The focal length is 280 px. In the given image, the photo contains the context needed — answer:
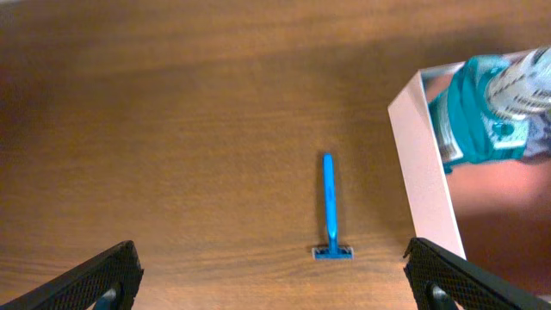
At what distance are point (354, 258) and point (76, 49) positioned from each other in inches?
18.65

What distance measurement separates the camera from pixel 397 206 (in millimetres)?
309

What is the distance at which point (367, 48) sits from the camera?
0.347 m

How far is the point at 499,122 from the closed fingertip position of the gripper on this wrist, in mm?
180

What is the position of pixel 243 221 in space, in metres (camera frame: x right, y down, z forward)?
(-0.039, 0.077, 0.326)

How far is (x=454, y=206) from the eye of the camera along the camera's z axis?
0.985ft

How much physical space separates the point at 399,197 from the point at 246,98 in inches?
8.49

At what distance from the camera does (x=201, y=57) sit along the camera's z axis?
0.375 meters

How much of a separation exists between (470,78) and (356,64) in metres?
0.165

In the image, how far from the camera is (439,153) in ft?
0.736

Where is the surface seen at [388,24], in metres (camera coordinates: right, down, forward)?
(0.141, -0.164, 0.349)

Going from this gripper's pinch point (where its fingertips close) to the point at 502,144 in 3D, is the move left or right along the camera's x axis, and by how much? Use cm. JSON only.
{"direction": "right", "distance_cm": 15.0}

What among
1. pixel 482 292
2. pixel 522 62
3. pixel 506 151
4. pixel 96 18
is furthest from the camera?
pixel 96 18

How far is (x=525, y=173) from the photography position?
0.299 metres

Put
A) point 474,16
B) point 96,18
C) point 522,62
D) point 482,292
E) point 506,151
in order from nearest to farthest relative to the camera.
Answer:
point 482,292
point 522,62
point 506,151
point 474,16
point 96,18

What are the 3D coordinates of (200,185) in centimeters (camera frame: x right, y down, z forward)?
(-9.3, 3.7, 34.0)

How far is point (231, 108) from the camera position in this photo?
0.355 m

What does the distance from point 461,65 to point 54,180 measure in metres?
0.484

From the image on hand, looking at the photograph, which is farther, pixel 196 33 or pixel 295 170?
pixel 196 33

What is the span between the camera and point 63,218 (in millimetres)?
354

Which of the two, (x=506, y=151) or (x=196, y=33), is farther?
(x=196, y=33)

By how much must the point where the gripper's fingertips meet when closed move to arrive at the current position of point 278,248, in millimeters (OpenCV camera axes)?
(3, 72, 220)

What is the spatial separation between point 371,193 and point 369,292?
105 mm

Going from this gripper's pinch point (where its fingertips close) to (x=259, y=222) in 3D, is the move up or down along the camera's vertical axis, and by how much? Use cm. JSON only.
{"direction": "down", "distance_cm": 4.4}

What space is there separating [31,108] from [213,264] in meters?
0.344

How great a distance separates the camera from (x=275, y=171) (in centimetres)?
33.2

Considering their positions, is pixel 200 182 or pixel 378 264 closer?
pixel 378 264
